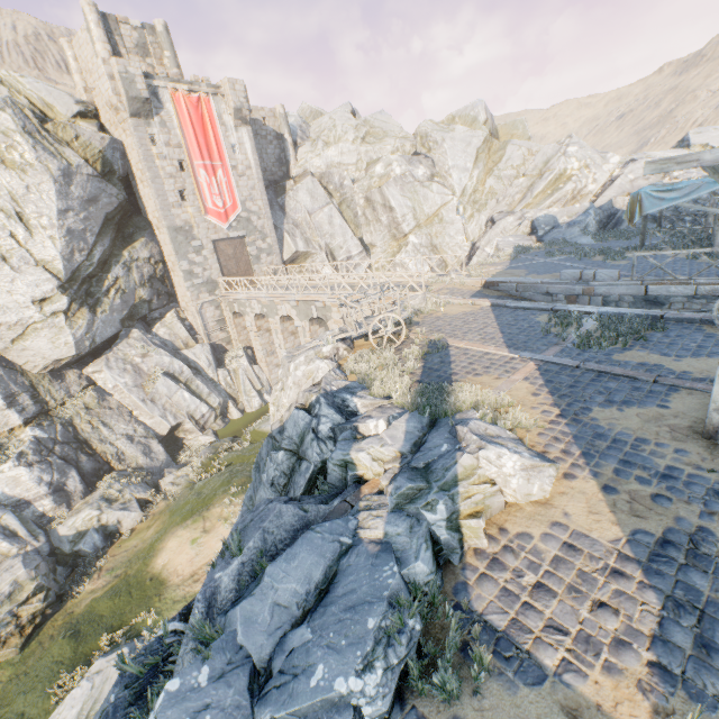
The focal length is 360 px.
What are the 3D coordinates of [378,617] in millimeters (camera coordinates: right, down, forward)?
(181, 2523, 3518)

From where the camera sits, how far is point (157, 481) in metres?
20.7

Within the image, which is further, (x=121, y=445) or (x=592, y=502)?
(x=121, y=445)

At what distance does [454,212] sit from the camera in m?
33.4

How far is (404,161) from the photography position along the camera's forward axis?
34.6 meters

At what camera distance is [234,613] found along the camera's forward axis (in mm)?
3920

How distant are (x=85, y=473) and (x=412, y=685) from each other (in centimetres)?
2212

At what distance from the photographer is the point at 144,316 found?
26.1 m

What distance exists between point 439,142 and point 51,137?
30.2m

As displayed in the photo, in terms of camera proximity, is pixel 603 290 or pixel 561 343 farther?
pixel 603 290

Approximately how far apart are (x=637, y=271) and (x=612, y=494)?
1458cm

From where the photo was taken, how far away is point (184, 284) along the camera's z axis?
86.1ft

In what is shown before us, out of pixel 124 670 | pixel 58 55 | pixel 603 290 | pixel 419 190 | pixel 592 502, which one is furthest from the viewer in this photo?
pixel 58 55

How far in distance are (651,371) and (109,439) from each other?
990 inches

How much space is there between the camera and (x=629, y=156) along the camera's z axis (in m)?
35.0

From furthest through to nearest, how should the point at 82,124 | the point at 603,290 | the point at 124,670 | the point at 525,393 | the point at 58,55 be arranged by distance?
the point at 58,55 → the point at 82,124 → the point at 603,290 → the point at 525,393 → the point at 124,670

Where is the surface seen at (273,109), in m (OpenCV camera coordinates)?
(-7.94, -23.10, 33.22)

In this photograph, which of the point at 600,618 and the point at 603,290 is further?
the point at 603,290

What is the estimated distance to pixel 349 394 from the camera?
829cm

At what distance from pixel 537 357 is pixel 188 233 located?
2546 cm

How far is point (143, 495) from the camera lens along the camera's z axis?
19.0m

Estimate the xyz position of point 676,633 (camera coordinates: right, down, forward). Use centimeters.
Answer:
(297, 256, 337)

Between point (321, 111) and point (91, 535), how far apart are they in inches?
1711
